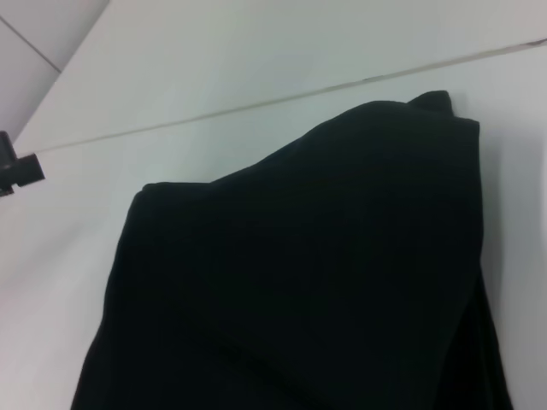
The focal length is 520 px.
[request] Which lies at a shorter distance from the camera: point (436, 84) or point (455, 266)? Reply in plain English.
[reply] The nearer one is point (455, 266).
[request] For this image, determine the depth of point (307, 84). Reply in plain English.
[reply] Around 16.4 inches.
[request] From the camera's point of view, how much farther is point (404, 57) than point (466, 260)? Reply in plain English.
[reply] Point (404, 57) is farther by 4.8 inches.
